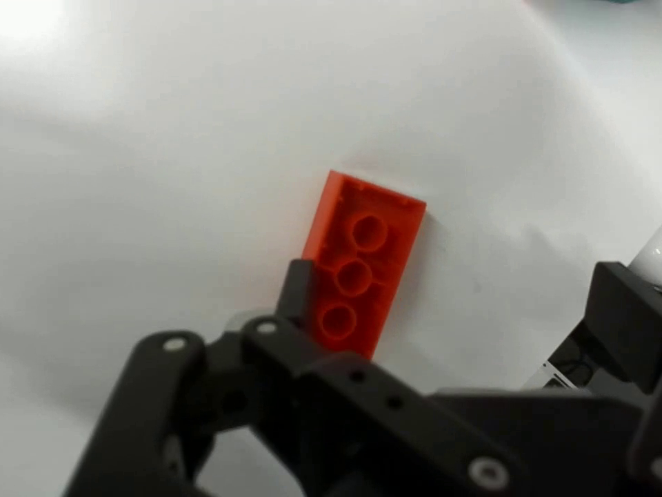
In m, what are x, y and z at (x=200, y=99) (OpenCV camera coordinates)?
(-0.043, -0.049, 0.171)

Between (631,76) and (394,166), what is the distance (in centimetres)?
10.7

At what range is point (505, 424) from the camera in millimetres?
85

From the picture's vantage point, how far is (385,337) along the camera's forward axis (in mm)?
205

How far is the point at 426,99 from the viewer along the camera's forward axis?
0.186 m

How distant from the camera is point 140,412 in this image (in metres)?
0.089

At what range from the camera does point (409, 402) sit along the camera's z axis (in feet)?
0.273

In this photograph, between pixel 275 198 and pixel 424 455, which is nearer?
pixel 424 455

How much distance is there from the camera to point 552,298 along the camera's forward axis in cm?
21.8

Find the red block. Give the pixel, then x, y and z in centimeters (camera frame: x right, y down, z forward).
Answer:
(369, 258), at (1.3, 0.3, 17.2)

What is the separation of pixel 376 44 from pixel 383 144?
0.035 m

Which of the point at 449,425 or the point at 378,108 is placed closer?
the point at 449,425

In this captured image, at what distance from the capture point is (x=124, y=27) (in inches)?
6.37

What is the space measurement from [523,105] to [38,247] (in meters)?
0.181

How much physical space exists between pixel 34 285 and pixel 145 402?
10.6 centimetres

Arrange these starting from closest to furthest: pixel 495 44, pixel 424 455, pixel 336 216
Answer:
pixel 424 455, pixel 336 216, pixel 495 44

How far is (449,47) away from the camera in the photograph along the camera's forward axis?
0.184 m

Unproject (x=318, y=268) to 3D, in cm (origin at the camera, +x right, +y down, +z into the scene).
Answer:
(-0.4, 0.6, 16.7)
